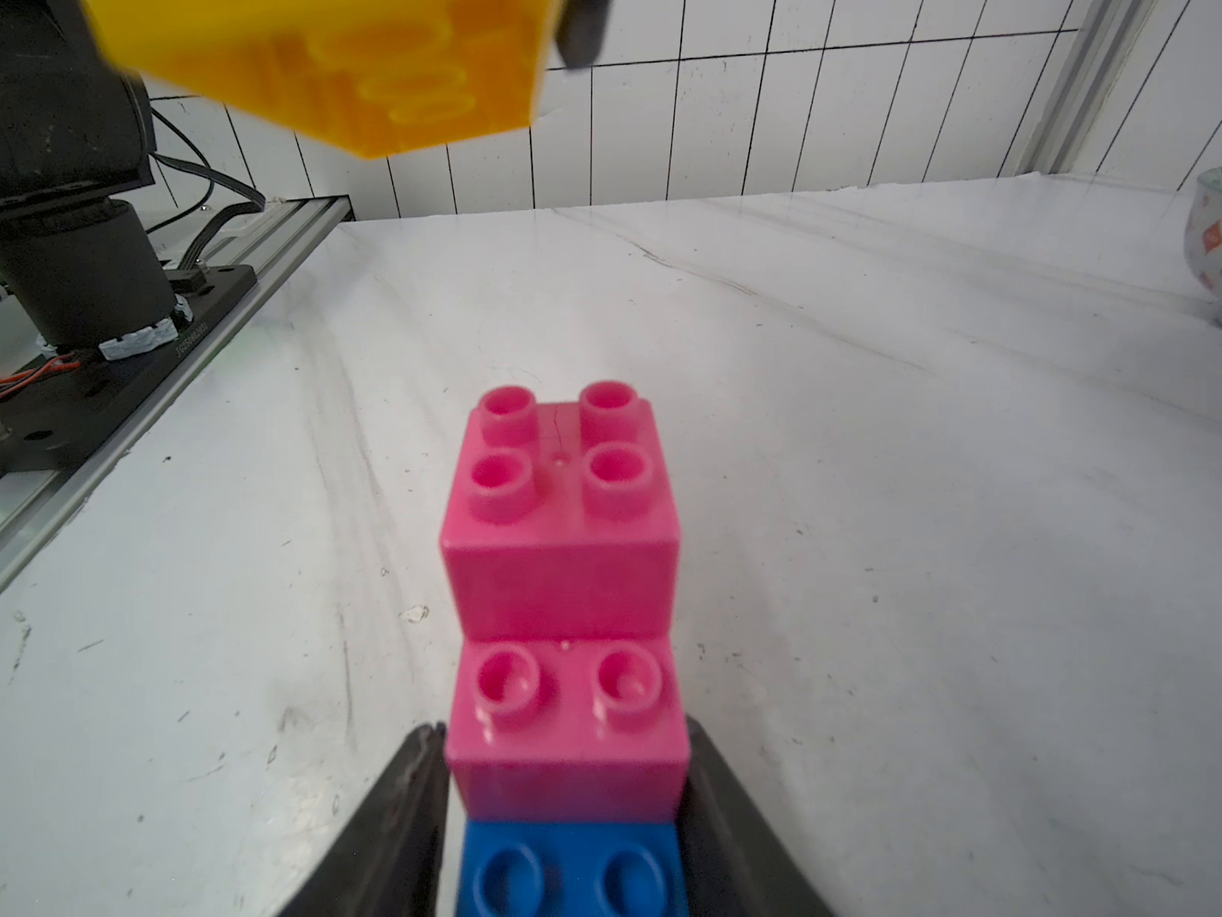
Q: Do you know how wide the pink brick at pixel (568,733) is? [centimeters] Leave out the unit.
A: 3.3
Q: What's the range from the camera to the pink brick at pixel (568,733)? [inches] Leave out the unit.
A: 2.8
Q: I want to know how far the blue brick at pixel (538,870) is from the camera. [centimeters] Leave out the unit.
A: 7.2
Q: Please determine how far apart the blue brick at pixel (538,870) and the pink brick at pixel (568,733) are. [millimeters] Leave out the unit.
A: 18
